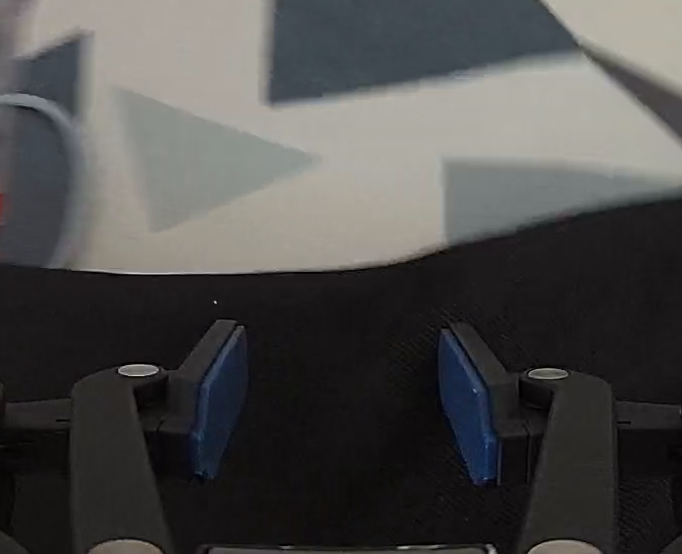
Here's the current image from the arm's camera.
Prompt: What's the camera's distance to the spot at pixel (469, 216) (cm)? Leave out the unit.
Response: 21.5

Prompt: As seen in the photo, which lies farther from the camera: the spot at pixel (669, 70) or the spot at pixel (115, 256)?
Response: spot at pixel (669, 70)

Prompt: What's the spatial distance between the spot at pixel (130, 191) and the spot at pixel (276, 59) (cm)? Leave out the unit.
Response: 6.7

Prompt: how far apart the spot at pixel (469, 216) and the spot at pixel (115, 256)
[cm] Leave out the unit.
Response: 10.1

